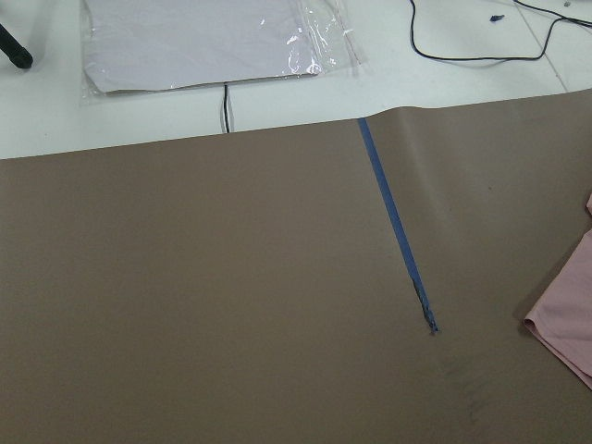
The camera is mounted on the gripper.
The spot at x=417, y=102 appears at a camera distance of 66.0 centimetres.
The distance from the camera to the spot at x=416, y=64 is 69.3 centimetres.
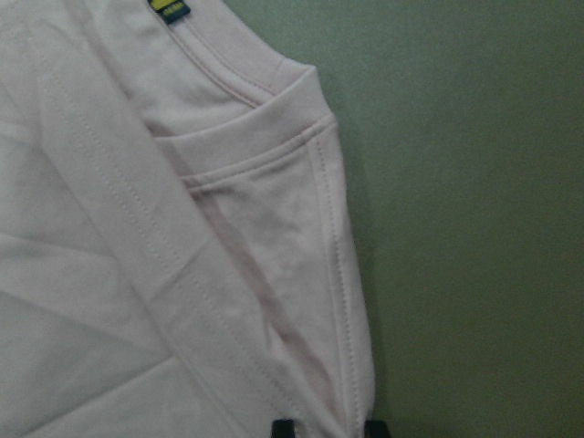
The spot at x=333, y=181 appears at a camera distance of 15.6 centimetres.
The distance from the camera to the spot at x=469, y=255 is 15.2 centimetres.
